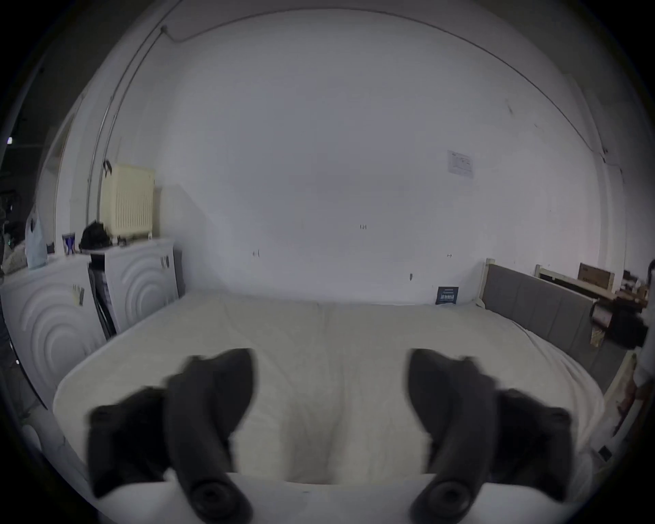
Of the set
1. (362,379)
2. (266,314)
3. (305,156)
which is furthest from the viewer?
(305,156)

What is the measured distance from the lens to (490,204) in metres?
1.060

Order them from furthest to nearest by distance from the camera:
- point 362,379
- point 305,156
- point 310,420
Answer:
point 305,156 > point 362,379 > point 310,420

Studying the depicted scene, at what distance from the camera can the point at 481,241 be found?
1.112m

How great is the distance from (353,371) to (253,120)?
1469 millimetres

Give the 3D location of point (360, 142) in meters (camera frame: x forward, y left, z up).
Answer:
(1.023, -0.196, 0.731)

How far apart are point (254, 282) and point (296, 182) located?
2.224ft

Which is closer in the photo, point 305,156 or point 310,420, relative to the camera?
point 310,420

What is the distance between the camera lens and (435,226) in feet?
3.631

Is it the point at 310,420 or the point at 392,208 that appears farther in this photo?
the point at 392,208

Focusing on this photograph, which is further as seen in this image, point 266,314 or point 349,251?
point 349,251

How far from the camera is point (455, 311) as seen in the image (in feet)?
3.318

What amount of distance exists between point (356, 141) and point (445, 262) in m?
0.954

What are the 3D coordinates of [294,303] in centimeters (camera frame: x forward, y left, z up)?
(107.6, 18.9, -23.3)

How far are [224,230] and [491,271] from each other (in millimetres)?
1796

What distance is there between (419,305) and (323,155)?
1107mm

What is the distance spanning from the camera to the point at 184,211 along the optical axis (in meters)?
1.119

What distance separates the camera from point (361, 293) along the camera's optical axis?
1.188 metres

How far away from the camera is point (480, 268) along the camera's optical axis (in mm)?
1147

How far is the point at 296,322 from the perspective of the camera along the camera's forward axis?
0.863m

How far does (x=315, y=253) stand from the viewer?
1.151 metres

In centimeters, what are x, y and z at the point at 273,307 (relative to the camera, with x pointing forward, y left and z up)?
(99.4, 29.1, -23.7)

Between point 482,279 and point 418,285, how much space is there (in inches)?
20.81
